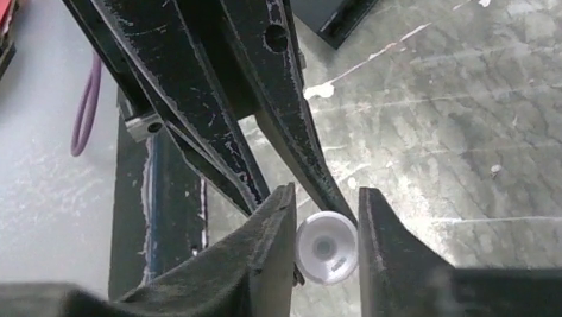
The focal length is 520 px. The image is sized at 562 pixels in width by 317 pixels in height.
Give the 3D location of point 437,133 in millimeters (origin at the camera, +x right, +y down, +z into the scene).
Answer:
(94, -15, 300)

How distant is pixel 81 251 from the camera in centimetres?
52.3

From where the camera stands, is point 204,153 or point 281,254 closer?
point 281,254

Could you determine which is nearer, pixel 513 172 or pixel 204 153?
pixel 204 153

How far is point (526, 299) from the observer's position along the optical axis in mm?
31

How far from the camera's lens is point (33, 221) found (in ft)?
2.02

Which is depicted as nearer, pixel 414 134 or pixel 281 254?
pixel 281 254

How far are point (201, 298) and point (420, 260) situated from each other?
0.04 m

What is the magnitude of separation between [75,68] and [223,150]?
580 mm

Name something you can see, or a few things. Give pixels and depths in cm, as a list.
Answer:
- cap (327, 246): 14.6 cm

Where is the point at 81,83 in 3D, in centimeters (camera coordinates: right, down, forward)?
(-24.0, -9.2, 66.0)

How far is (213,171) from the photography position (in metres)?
0.20

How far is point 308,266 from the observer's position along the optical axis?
0.485 feet

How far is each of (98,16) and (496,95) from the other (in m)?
0.21

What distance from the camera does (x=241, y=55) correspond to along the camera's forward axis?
0.17 metres

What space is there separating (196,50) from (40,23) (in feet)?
2.54

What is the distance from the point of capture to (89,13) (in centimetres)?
16.5

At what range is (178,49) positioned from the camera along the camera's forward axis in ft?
0.53
